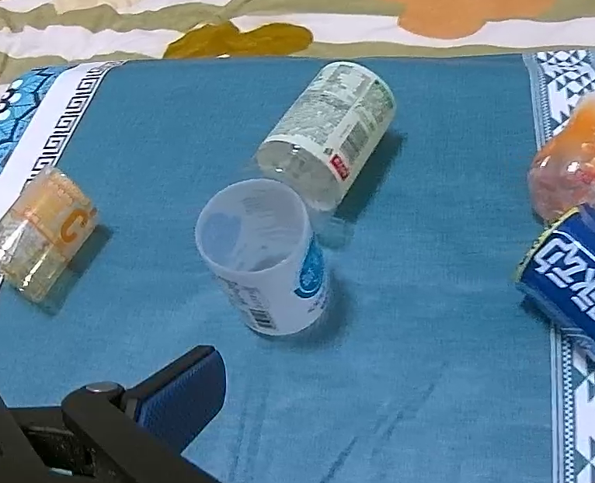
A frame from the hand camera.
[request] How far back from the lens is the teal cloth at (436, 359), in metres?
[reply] 0.315 meters
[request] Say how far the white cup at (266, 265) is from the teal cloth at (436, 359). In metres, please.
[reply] 0.109 meters
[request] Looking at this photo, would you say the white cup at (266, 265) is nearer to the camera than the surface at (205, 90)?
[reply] yes
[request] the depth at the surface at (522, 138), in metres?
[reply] 0.390 meters
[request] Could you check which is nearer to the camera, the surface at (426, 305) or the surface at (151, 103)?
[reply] the surface at (426, 305)
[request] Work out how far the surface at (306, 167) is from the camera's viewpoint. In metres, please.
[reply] 0.346 meters
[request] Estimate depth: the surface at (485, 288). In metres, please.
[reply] 0.332 meters
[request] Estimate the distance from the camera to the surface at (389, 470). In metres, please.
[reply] 0.284 meters
